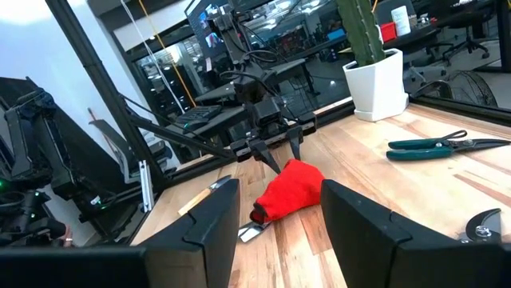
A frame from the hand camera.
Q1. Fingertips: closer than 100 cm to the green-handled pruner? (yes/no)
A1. Yes

